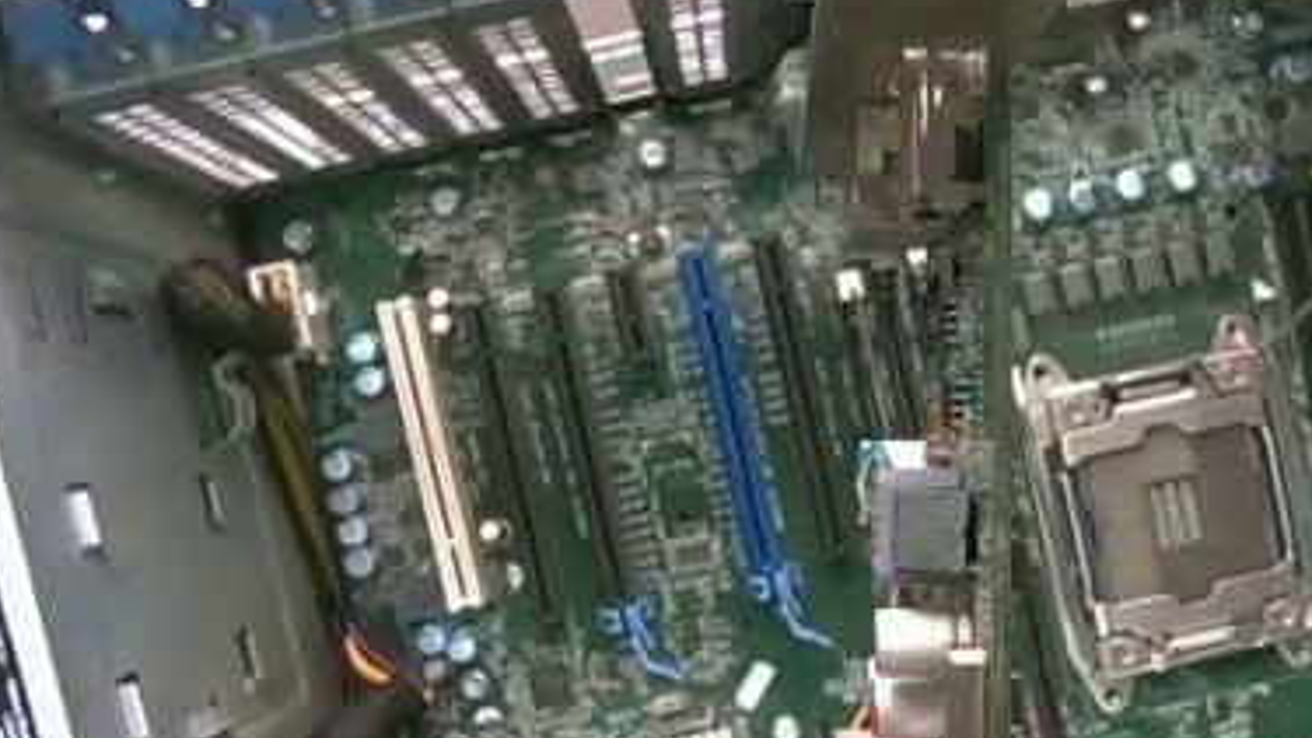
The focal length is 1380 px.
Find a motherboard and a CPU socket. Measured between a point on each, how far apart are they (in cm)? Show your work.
Motherboard: pixel (624, 403), depth ≈ 38.5 cm
CPU socket: pixel (1177, 561), depth ≈ 38.9 cm
Gap across the image ≈ 16.1 cm
Depth gap = 38.9 − 38.5 = 0.4 cm
Total distance = √(gap across the image² + depth gap²) = √(16.1² + 0.4²) = 16.1 cm
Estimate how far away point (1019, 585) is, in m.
0.39
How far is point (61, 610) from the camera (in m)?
0.25
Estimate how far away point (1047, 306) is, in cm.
38.5
